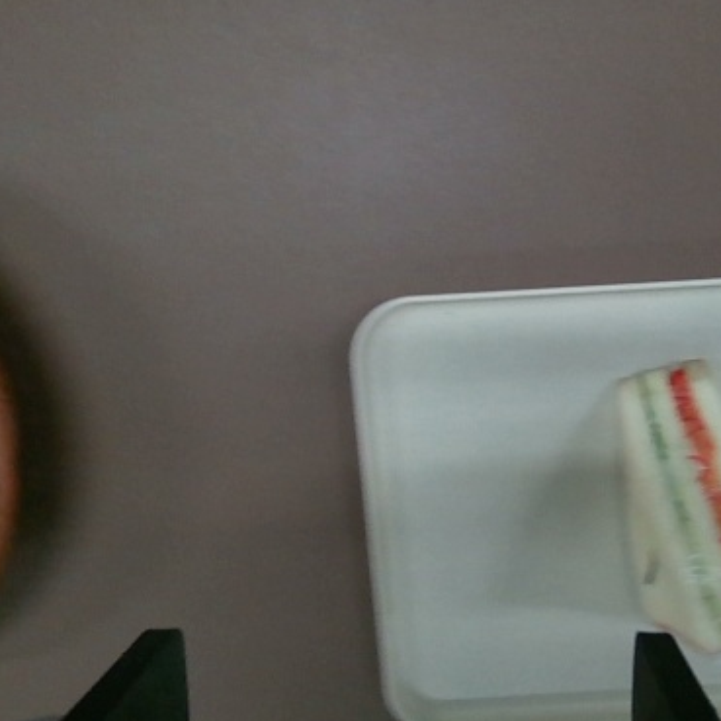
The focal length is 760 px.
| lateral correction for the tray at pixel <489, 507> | right |
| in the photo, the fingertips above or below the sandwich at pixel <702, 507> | below |
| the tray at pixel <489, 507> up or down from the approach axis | down |
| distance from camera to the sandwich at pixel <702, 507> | 36.7 centimeters |
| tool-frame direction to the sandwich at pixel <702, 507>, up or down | down |
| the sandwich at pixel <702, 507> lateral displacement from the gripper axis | 12.5 centimeters to the right |
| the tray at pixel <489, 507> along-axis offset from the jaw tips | 26.1 centimeters |
